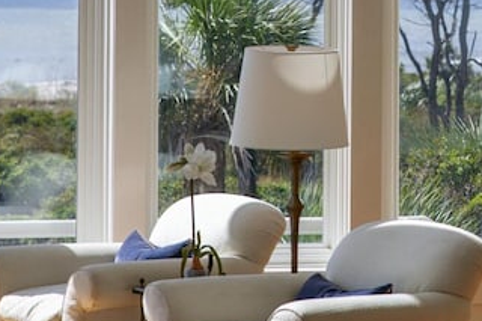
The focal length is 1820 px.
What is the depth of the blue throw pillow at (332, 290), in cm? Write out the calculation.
Opposite edges: (297, 292), (392, 286)
Actual size ≈ 33.7 cm
Size in pixels = √((392 - 297)² + (292 - 286)²) = 95 px
Distance from the camera = focal length × actual size / size in pixels = 1820 × 33.7 / 95 = 645.6 cm
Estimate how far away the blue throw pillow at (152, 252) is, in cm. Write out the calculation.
Opposite edges: (118, 248), (188, 244)
Actual size ≈ 27.1 cm
Size in pixels = √((188 - 118)² + (248 - 244)²) = 70 px
Distance from the camera = focal length × actual size / size in pixels = 1820 × 27.1 / 70 = 704.6 cm
